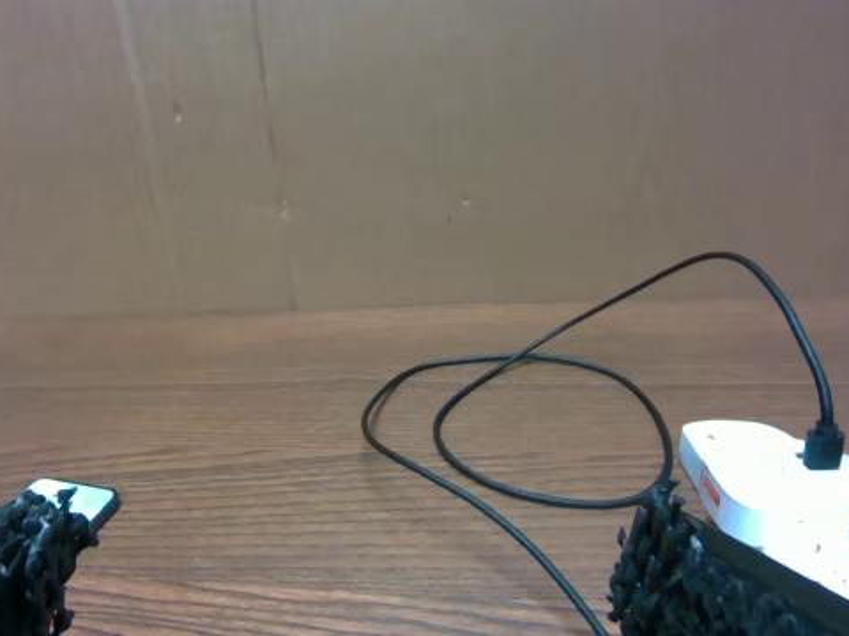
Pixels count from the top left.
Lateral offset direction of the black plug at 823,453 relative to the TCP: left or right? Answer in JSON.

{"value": "right"}

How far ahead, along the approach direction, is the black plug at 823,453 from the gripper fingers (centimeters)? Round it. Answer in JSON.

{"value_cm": 15}

